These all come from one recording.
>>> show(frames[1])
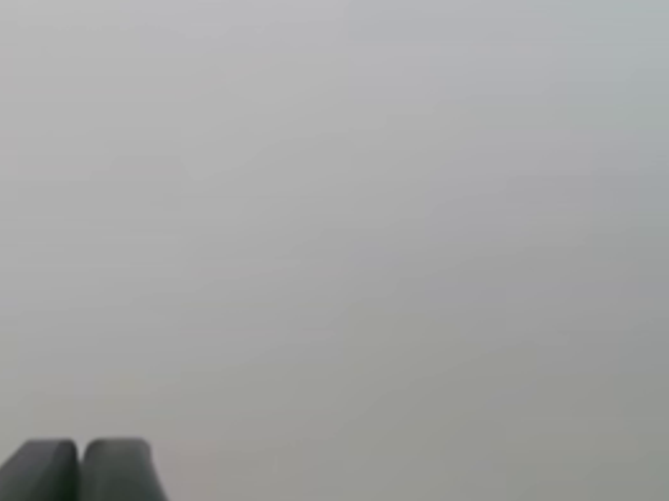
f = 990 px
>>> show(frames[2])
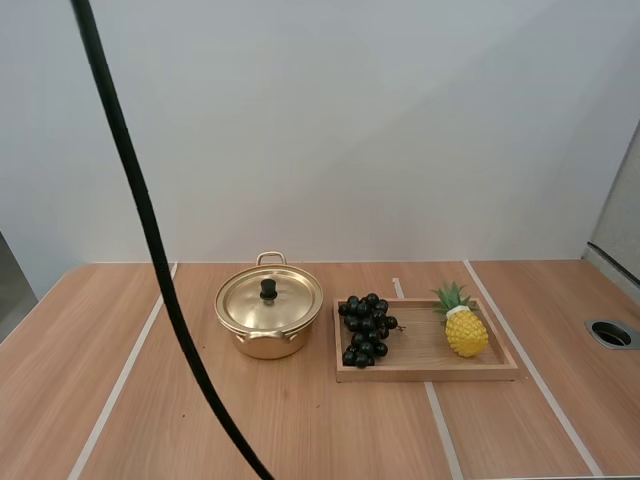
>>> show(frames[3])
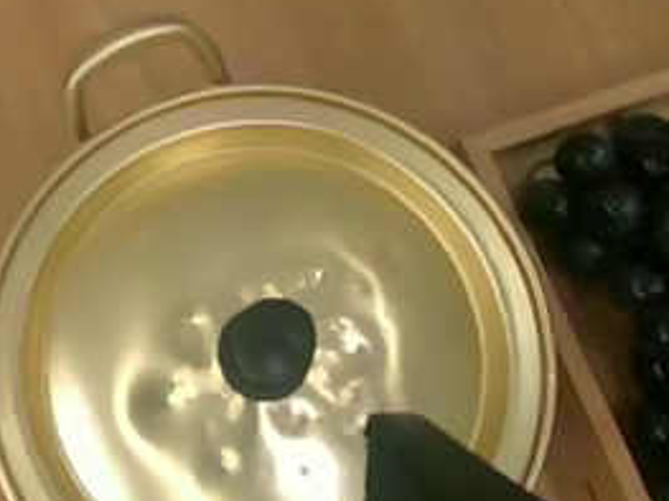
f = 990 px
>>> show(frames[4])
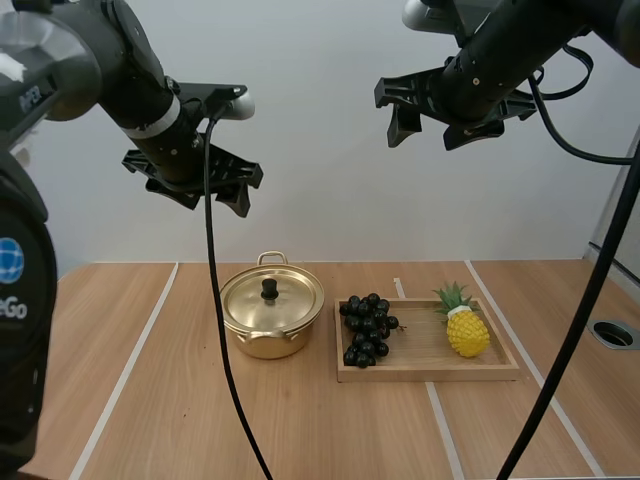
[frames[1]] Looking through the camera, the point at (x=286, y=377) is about 0.491 m away.
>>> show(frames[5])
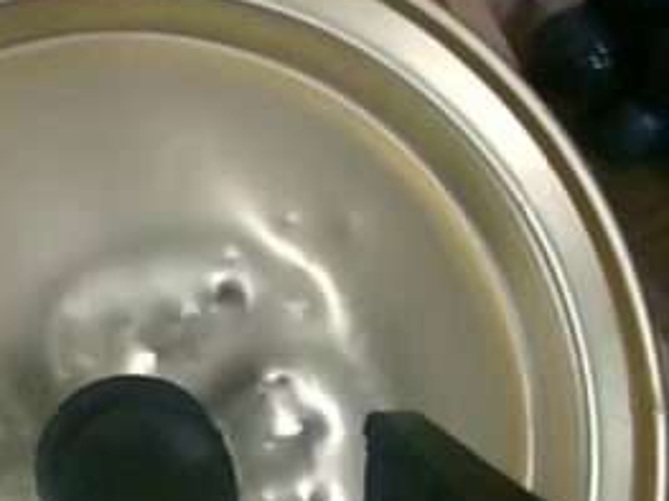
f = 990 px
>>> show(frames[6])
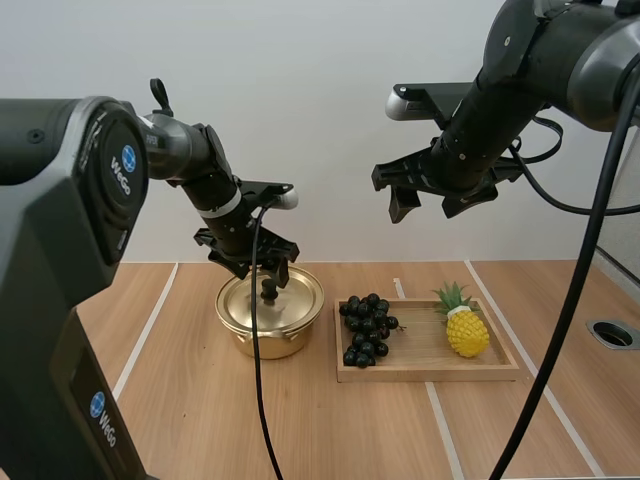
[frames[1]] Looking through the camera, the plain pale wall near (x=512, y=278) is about 0.490 m away.
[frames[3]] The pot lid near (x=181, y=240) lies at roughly 0.302 m from the camera.
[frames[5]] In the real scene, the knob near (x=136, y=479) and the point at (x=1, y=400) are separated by 0.033 m, point to point.
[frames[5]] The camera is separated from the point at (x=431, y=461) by 0.101 m.
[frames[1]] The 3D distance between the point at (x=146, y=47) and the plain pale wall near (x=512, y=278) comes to 0.207 m.
